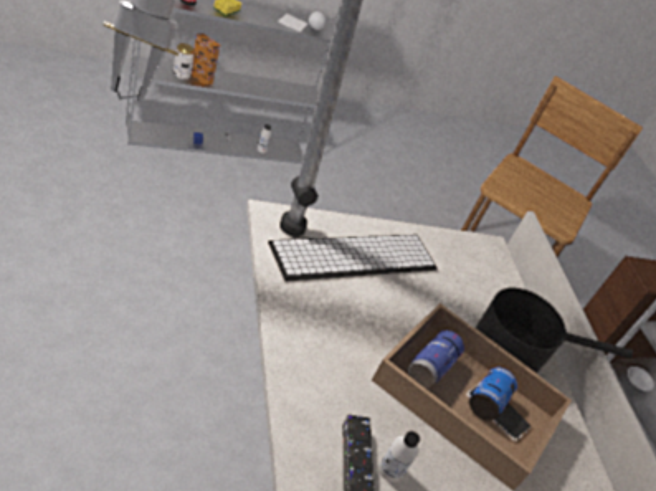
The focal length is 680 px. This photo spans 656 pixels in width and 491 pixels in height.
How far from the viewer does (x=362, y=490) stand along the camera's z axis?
4.005 feet

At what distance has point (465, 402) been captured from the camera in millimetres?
1491

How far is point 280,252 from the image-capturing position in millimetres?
1663

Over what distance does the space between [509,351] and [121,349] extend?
4.272ft

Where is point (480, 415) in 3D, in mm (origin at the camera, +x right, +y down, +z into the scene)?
(336, 376, 1458)

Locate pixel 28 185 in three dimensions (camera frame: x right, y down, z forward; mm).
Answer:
(-1089, -209, 2700)

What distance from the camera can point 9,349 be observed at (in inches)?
85.22

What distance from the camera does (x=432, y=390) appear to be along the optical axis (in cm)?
149.0

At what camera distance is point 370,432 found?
132.0 centimetres

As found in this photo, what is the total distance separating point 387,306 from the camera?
65.11 inches

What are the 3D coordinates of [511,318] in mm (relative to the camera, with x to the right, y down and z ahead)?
(479, 190, 1733)

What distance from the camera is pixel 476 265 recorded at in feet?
6.161

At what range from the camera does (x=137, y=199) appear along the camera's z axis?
2.814 meters

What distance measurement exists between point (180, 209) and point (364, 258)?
1.308 meters
